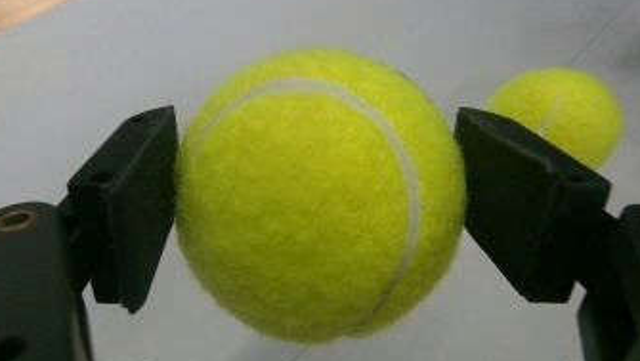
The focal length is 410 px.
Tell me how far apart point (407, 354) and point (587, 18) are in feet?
1.060

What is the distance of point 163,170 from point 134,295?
29 millimetres

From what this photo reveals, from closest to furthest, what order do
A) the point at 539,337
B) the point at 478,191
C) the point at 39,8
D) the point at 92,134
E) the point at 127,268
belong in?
1. the point at 127,268
2. the point at 478,191
3. the point at 539,337
4. the point at 92,134
5. the point at 39,8

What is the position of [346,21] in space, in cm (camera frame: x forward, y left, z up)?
(31.9, -2.0, 12.3)

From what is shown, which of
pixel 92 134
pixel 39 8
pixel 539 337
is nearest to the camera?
pixel 539 337

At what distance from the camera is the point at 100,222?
0.072 metres

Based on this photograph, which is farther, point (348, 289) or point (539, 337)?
point (539, 337)

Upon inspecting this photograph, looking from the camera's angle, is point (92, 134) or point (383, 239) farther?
point (92, 134)

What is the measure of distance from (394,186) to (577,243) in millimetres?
36

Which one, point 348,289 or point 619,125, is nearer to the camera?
point 348,289

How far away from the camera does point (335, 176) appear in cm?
8.0

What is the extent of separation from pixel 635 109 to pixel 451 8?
0.496ft

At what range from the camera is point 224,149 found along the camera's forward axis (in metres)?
0.085

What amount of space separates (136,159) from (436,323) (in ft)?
0.597

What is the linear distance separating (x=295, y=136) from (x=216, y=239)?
0.091 ft

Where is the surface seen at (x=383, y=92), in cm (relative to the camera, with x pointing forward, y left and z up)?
(8.9, -1.3, 1.9)

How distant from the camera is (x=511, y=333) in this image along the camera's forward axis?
0.716 ft

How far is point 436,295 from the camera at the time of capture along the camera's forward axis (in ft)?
0.730

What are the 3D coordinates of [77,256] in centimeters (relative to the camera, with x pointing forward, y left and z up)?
(7.2, 4.4, -1.4)

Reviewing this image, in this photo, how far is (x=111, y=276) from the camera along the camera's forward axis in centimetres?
7.6

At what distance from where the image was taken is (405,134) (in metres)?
0.086

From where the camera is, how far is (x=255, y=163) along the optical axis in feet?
0.270

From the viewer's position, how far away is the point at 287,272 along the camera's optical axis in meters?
0.083
